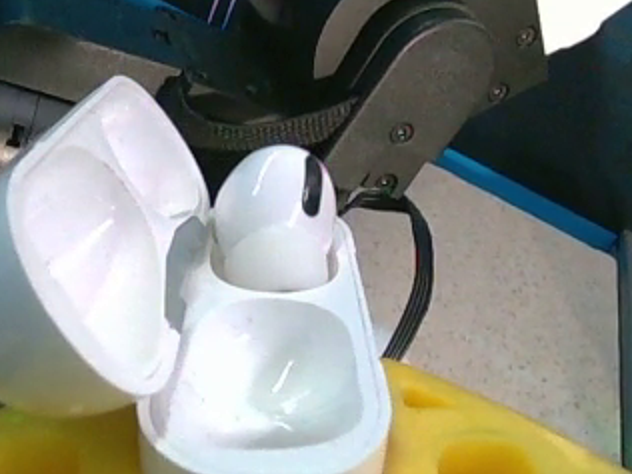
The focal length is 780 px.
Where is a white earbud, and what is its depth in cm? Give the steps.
Position in the image: (277, 205)
Opposite edges: (213, 219), (335, 219)
Apparent span = 335 − 213 = 122 px
Actual span ≈ 1.4 cm
Depth = focal length × actual span ÷ apparent span = 780 × 1.4 ÷ 122 = 9.0 cm
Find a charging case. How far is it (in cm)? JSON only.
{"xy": [85, 301], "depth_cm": 6.0}
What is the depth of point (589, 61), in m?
0.719
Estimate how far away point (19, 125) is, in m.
0.191
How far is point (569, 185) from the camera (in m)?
0.761
